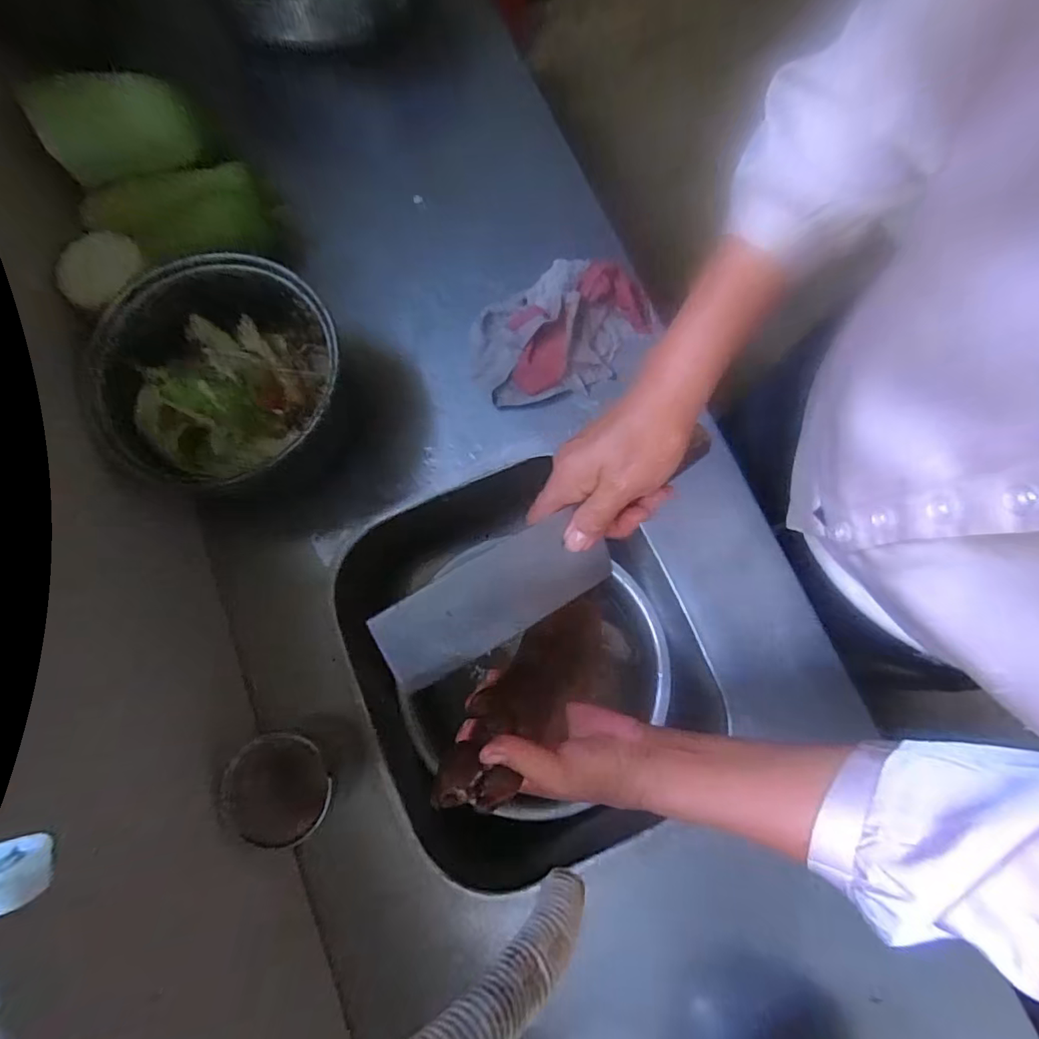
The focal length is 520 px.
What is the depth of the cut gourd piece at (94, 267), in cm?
48.2
